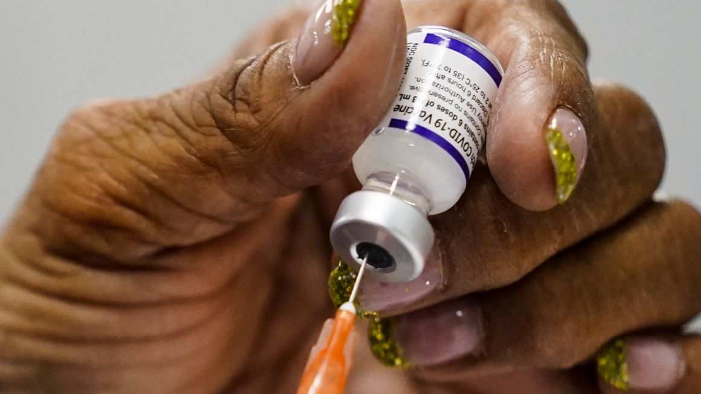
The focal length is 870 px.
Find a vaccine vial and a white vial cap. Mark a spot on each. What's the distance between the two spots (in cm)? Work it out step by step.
Vaccine vial: at (418, 154), depth ≈ 11.4 cm
White vial cap: at (381, 236), depth ≈ 11.2 cm
Offset across the image ≈ 1.2 cm
Depth offset = 11.4 − 11.2 = 0.2 cm
Distance = √(offset across the image² + depth offset²) = √(1.2² + 0.2²) = 1.2 cm
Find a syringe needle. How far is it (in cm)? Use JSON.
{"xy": [358, 280], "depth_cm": 11.6}
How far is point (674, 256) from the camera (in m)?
0.161
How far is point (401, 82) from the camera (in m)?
0.118
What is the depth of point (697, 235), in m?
0.165
